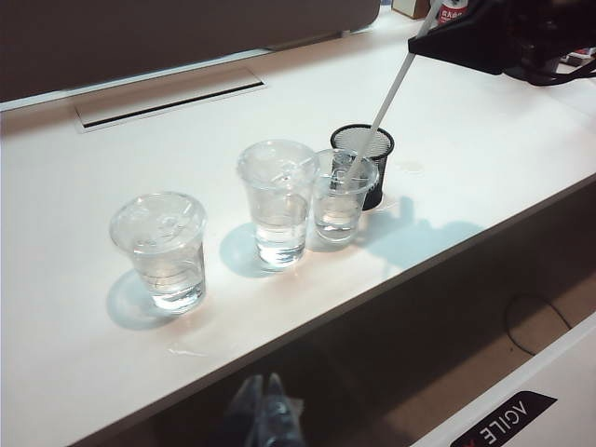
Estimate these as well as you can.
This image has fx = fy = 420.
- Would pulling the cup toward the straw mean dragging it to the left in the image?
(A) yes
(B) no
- B
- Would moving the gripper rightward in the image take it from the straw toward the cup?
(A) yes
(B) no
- B
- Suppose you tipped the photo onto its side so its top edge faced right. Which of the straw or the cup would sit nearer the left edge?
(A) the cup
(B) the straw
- A
